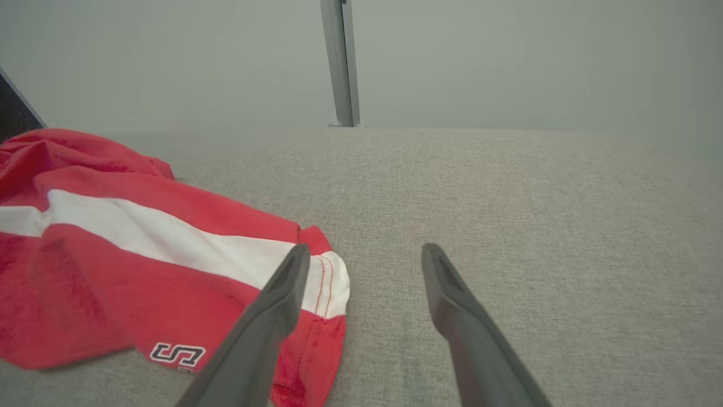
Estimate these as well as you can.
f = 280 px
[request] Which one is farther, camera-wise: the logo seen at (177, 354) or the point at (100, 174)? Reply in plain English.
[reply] Between the point at (100, 174) and the logo seen at (177, 354), the one that lies farther from the camera is the point at (100, 174).
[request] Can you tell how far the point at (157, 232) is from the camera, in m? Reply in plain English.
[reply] From the lens, the point at (157, 232) is about 0.150 m away.
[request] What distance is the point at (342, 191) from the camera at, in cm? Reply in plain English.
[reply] The point at (342, 191) has a depth from the camera of 24.7 cm.
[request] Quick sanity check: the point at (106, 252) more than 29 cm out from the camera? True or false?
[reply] False
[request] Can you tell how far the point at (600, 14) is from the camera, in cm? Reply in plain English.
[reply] From the viewpoint of this photo, the point at (600, 14) is 43.5 cm away.
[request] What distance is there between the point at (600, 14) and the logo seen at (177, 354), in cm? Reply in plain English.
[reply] Straight-line distance, the point at (600, 14) to the logo seen at (177, 354): 70.5 cm.
